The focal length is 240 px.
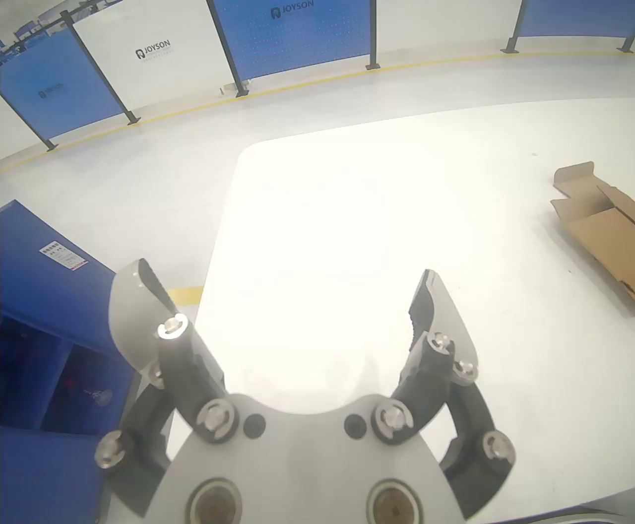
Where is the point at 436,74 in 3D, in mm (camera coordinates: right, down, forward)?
(1215, -1772, 2144)

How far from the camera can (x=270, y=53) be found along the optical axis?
2382 millimetres

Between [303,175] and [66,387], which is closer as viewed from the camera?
[303,175]

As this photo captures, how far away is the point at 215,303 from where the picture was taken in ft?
0.97

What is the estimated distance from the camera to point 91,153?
8.769 feet

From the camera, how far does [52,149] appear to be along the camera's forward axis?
3.10 metres

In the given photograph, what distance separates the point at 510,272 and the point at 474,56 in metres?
3.28

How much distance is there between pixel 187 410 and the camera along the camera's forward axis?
6.4 cm

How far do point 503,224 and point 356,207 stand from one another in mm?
193

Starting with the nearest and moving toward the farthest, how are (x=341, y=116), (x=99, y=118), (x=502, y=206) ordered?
(x=502, y=206) < (x=341, y=116) < (x=99, y=118)

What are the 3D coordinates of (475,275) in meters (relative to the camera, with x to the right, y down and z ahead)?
(0.188, 0.015, 0.264)

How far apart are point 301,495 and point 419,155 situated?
1.559 feet

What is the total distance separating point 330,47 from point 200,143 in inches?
64.96

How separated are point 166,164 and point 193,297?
5.009 ft

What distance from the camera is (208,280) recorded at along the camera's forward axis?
12.74 inches

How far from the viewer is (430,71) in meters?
2.20

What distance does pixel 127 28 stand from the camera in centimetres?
216.3

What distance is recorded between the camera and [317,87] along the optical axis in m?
2.43

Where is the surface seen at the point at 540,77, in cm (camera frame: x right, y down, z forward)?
(204.8, -162.7, 186.3)

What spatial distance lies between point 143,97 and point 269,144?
3.38 metres

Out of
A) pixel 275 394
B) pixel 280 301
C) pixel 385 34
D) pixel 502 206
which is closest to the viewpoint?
pixel 275 394

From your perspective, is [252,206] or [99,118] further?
[99,118]

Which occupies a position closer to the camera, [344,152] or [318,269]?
[318,269]
